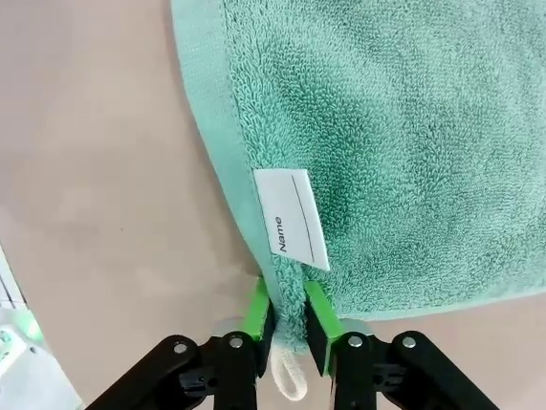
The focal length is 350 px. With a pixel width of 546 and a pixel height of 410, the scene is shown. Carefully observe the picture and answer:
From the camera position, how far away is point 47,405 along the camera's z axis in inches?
12.19

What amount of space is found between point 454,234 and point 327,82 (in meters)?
0.082

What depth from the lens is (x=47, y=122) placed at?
0.420 feet

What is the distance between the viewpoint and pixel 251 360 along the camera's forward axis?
94mm

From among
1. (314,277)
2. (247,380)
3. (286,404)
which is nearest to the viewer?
(247,380)

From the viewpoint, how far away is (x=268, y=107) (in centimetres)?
11.8

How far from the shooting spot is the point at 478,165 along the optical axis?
12.3cm

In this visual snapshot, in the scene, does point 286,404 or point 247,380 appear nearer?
point 247,380

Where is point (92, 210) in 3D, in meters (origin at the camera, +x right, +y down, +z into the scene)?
(-0.082, 0.002, 0.143)

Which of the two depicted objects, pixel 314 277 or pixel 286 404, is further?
pixel 286 404

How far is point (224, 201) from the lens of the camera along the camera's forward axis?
0.140 meters

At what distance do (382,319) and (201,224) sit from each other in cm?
9.3

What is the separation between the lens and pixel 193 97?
0.122 m

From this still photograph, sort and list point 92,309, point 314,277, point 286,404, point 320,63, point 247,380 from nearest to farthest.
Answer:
point 247,380
point 320,63
point 314,277
point 92,309
point 286,404

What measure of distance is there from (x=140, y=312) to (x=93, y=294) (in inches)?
1.07

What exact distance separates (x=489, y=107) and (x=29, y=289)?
0.808 ft

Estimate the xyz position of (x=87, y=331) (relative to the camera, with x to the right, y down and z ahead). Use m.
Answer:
(-0.106, 0.071, 0.170)

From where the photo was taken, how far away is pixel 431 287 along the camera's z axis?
142mm

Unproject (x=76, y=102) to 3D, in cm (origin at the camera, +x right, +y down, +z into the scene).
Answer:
(-8.3, -4.3, 12.5)

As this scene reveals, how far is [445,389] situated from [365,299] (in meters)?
0.068

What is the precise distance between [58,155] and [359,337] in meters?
0.142

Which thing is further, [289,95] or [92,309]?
[92,309]

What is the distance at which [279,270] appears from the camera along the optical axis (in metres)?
0.131
